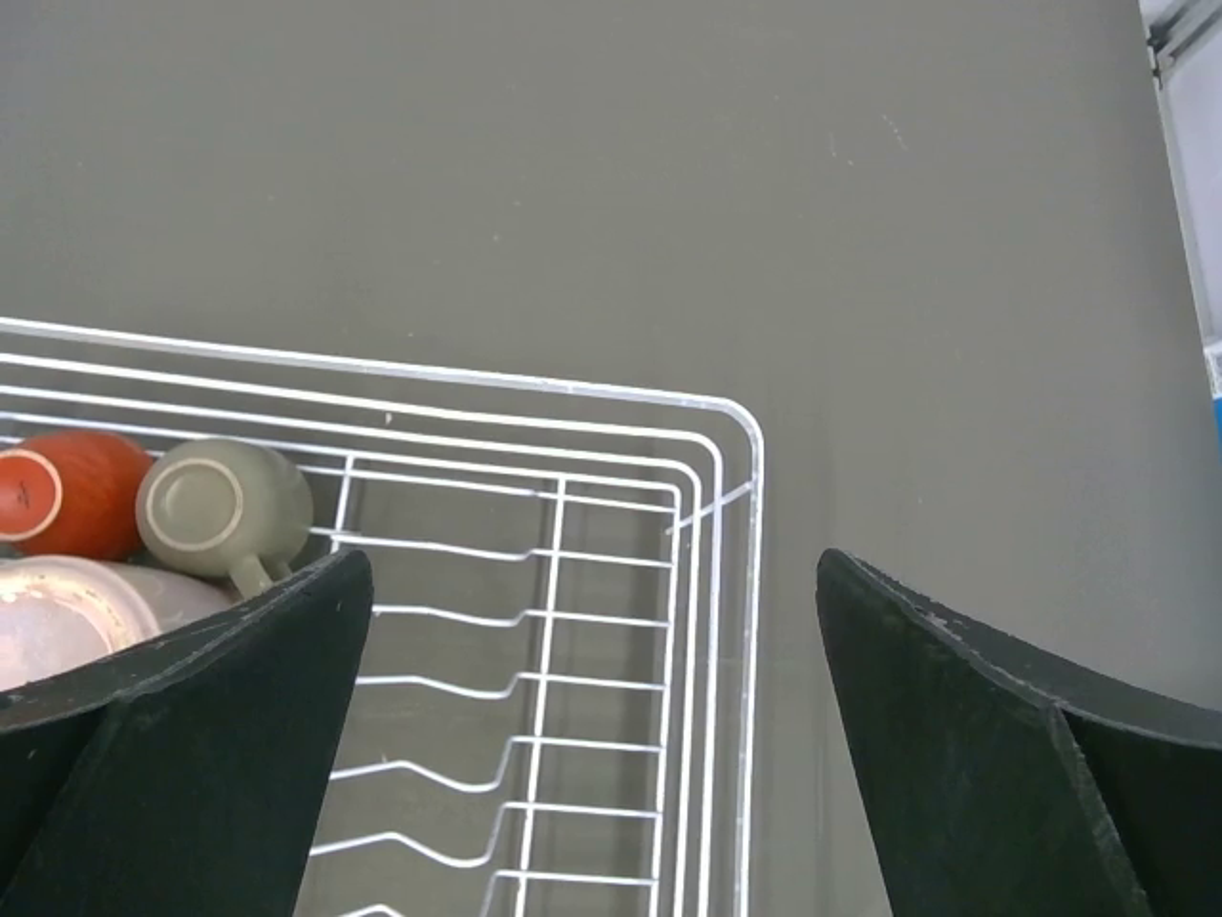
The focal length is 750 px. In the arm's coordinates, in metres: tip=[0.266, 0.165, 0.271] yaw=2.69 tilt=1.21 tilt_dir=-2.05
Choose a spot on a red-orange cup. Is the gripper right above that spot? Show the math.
Red-orange cup: pixel (69, 482)
Spot straight below the gripper: (554, 662)
Gap right in the image ~ -0.210 m
Gap up in the image ~ 0.064 m
Image right, in the arm's axes = (cos(yaw), sin(yaw)) = (cos(2.69), sin(2.69)) = (-0.900, 0.436)
Image up, in the arm's axes = (-sin(yaw), cos(yaw)) = (-0.436, -0.900)
Move = gap right * image right + gap up * image up = -0.210 * (-0.900, 0.436) + 0.064 * (-0.436, -0.900) = (0.161, -0.149) m
Target = tip + move = (0.266, 0.165) + (0.161, -0.149) = (0.427, 0.016) m
Length of the move = sqrt(0.161**2 + (-0.149)**2) = 0.219 m
Lined up (within 0.02 m)? 0.219 >= 0.02, so no
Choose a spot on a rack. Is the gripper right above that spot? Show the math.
Rack: pixel (554, 702)
Spot straight below the gripper: (554, 662)
Gap right in the image ~ 0.001 m
Gap up in the image ~ -0.020 m
Image right, in the arm's axes = (cos(yaw), sin(yaw)) = (cos(2.69), sin(2.69)) = (-0.900, 0.436)
Image up, in the arm's axes = (-sin(yaw), cos(yaw)) = (-0.436, -0.900)
Move = gap right * image right + gap up * image up = 0.001 * (-0.900, 0.436) + (-0.020) * (-0.436, -0.900) = (0.008, 0.018) m
Target = tip + move = (0.266, 0.165) + (0.008, 0.018) = (0.274, 0.183) m
Length of the move = sqrt(0.008**2 + 0.018**2) = 0.01970 m
Lined up (within 0.02 m)? 0.01970 < 0.02, so yes
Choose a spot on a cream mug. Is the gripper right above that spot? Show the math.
Cream mug: pixel (222, 505)
Spot straight below the gripper: (554, 662)
Gap right in the image ~ -0.145 m
Gap up in the image ~ 0.056 m
Image right, in the arm's axes = (cos(yaw), sin(yaw)) = (cos(2.69), sin(2.69)) = (-0.900, 0.436)
Image up, in the arm's axes = (-sin(yaw), cos(yaw)) = (-0.436, -0.900)
Move = gap right * image right + gap up * image up = -0.145 * (-0.900, 0.436) + 0.056 * (-0.436, -0.900) = (0.106, -0.114) m
Target = tip + move = (0.266, 0.165) + (0.106, -0.114) = (0.372, 0.051) m
Length of the move = sqrt(0.106**2 + (-0.114)**2) = 0.156 m
Lined up (within 0.02 m)? 0.156 >= 0.02, so no
